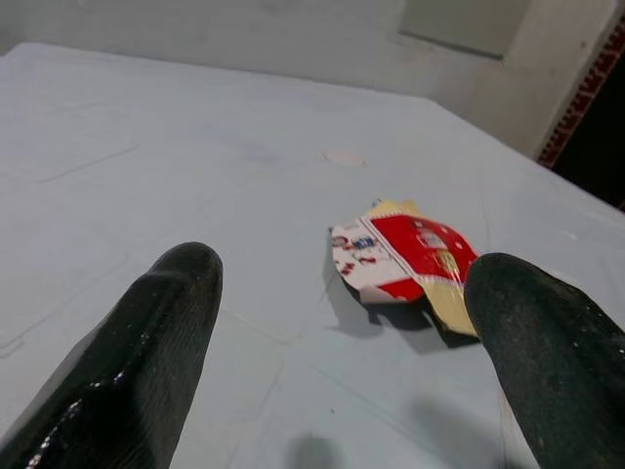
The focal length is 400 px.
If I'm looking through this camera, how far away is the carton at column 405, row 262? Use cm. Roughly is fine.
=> ~25 cm
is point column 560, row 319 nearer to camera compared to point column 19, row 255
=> Yep
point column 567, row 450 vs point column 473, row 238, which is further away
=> Point column 473, row 238
